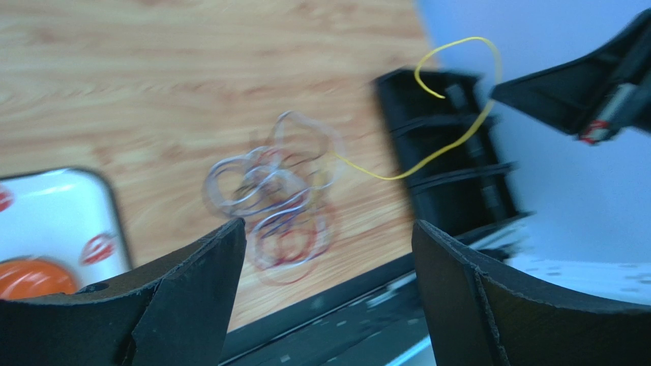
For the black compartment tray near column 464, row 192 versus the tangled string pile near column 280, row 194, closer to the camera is the tangled string pile.
